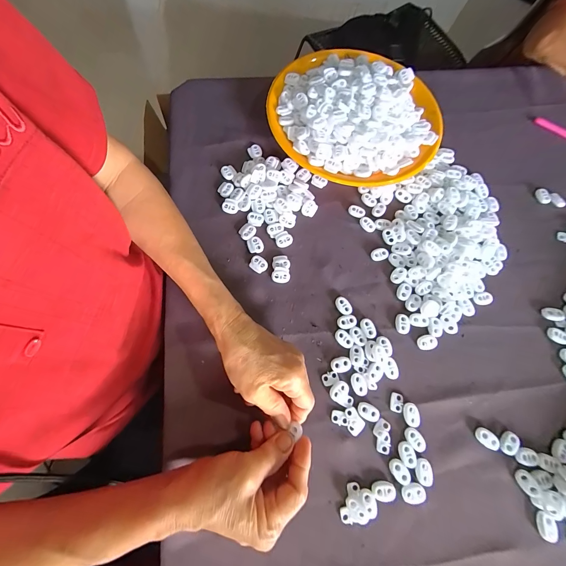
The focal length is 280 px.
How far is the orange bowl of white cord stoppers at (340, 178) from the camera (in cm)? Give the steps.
Opposite edges: (266, 119), (443, 119)
Physical span: about 25.0 cm
Apparent span = 443 - 266 = 177 px
Distance from the camera = focal length * physical span / apparent span = 280 * 25.0 / 177 = 39.5 cm
